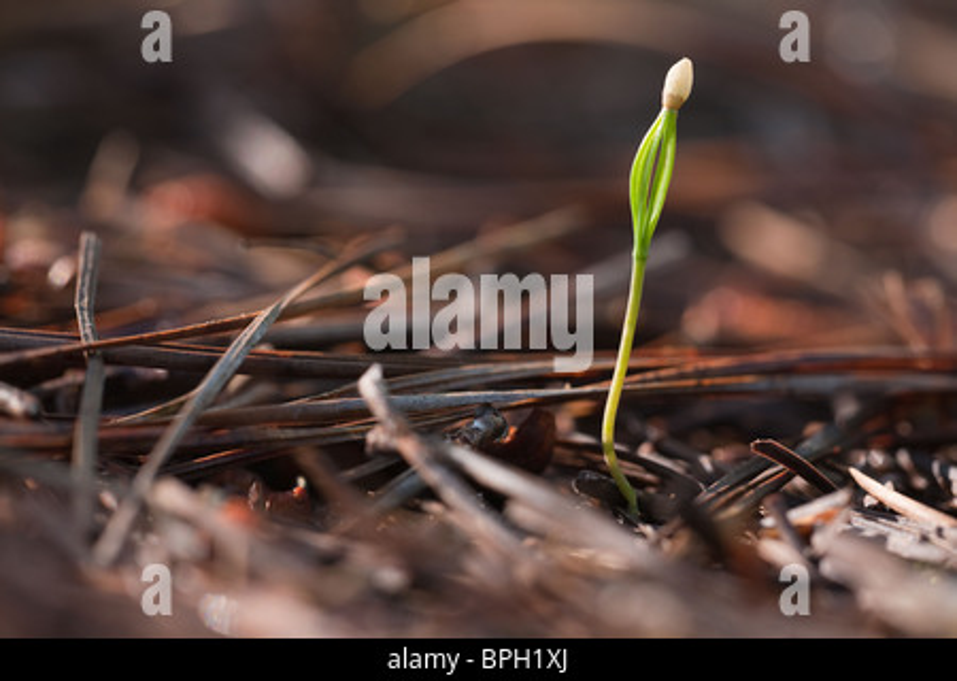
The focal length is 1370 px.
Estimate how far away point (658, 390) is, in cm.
18.5
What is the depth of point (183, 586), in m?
0.146
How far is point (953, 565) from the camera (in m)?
0.153
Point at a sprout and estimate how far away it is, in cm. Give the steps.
Position in the image: (645, 226)
Opposite edges: (628, 511), (675, 64)
Size in pixels = √((675 − 628)² + (511 − 64)²) = 449 px
Actual size ≈ 5.3 cm
Depth = focal length × actual size ÷ size in pixels = 1370 × 5.3 ÷ 449 = 16.2 cm
